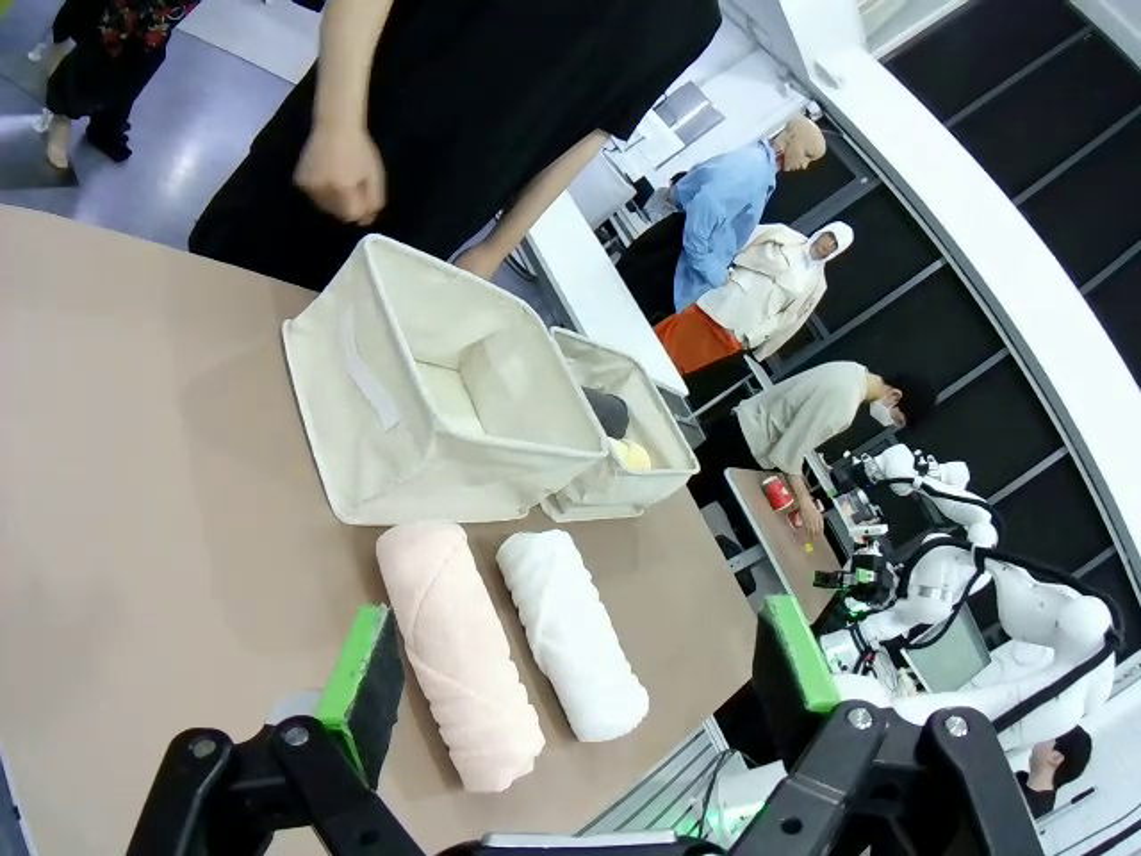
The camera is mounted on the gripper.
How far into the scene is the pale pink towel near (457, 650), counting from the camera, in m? 0.452 m
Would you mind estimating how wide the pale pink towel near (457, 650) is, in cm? 7.4 cm
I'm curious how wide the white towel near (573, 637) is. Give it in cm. 7.7 cm
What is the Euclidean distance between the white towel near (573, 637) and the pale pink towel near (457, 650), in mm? 154 mm
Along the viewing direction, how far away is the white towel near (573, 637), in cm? 57.7 cm
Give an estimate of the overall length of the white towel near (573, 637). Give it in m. 0.211 m
